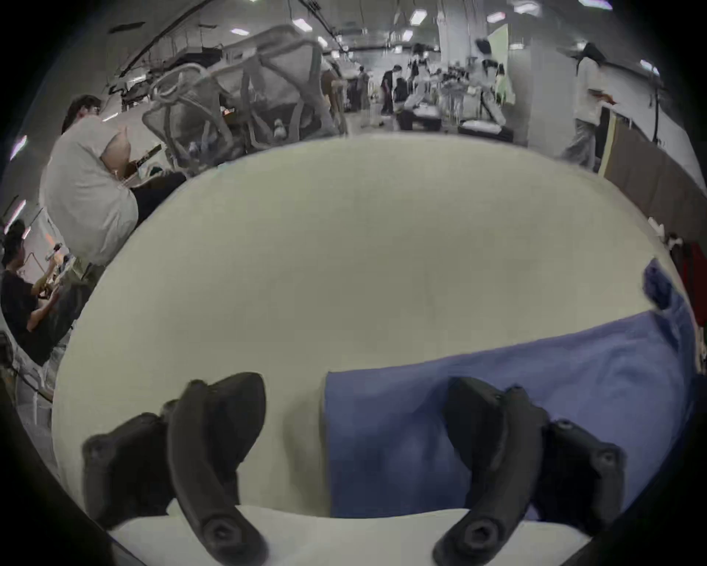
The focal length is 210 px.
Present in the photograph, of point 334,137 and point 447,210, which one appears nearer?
point 447,210

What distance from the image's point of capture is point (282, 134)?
792 mm

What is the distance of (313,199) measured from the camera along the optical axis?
0.901 feet

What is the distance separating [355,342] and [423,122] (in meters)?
3.500

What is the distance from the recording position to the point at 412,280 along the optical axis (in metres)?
0.161

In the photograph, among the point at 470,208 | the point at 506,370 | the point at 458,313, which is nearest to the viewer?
the point at 506,370

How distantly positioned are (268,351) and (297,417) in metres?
0.052

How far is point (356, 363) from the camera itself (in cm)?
12.4

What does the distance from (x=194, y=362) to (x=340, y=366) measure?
125 millimetres

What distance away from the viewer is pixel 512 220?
0.202 m

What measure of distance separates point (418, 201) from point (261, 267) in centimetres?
19.9

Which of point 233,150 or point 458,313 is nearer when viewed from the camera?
point 458,313

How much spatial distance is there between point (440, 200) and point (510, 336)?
0.186 meters

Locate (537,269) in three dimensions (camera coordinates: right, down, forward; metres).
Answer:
(0.176, -0.014, 0.151)

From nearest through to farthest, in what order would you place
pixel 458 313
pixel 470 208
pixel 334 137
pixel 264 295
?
1. pixel 458 313
2. pixel 264 295
3. pixel 470 208
4. pixel 334 137

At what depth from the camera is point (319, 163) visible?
1.269 ft

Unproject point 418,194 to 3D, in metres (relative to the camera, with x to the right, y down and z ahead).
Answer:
(0.085, -0.118, 0.253)

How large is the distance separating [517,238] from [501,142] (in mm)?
2714

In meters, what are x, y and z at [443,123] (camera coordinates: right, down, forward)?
(1.379, -2.455, 2.418)

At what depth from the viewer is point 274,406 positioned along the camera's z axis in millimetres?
109

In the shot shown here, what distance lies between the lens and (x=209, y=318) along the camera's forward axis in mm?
161

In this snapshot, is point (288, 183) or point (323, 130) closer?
point (288, 183)

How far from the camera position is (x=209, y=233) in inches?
10.55
